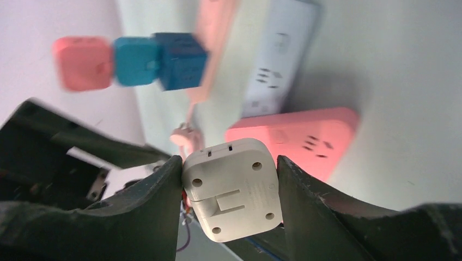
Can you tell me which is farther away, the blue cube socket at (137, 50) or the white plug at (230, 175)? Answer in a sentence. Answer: Between the blue cube socket at (137, 50) and the white plug at (230, 175), the one lying at greater depth is the blue cube socket.
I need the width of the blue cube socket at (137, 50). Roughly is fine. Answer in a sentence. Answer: The blue cube socket at (137, 50) is approximately 55 millimeters in width.
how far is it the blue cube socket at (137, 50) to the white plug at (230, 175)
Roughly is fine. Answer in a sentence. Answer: As the crow flies, the blue cube socket at (137, 50) to the white plug at (230, 175) is 227 millimeters.
